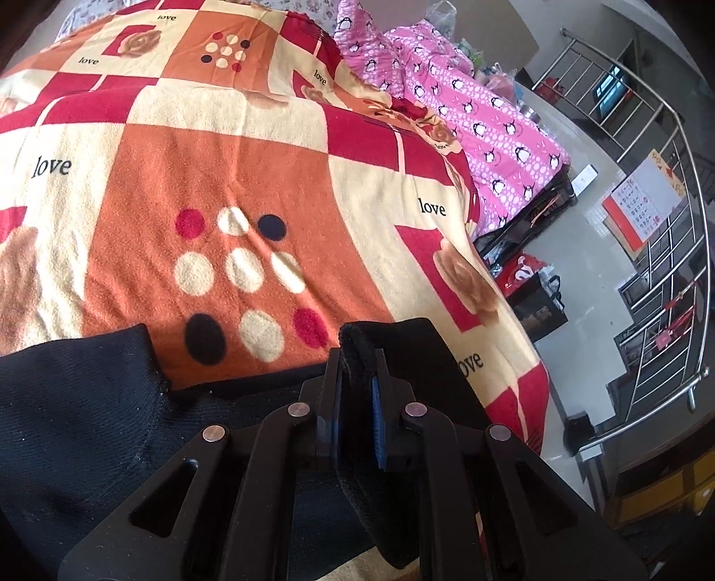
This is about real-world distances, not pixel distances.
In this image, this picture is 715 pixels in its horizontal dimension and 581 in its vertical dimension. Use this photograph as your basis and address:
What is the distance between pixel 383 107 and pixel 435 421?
944mm

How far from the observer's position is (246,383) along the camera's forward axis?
0.472 feet

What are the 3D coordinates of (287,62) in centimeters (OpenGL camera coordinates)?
(-18.4, 62.8, -54.2)

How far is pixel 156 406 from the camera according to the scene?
10.0cm

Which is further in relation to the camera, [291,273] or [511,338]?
[511,338]

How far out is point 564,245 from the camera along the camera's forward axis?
1.40 metres

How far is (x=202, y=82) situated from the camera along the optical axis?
363mm

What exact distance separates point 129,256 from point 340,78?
0.91m

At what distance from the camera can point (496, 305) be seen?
0.34 m

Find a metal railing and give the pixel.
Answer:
[662,250]

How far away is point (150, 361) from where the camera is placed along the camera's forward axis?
10.9 cm

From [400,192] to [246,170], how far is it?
0.22 m

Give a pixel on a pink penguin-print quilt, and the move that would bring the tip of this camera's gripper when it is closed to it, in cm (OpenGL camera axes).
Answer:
(483, 116), offset (45.3, 64.5, -61.1)

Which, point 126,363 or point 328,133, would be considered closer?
point 126,363

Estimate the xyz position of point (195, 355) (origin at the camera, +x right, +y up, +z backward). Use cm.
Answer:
(-9.5, -3.9, -14.1)

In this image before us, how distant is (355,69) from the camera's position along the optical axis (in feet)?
2.48

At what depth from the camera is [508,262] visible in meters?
1.57

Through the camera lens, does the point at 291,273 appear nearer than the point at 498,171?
Yes

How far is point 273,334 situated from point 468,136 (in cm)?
96.4
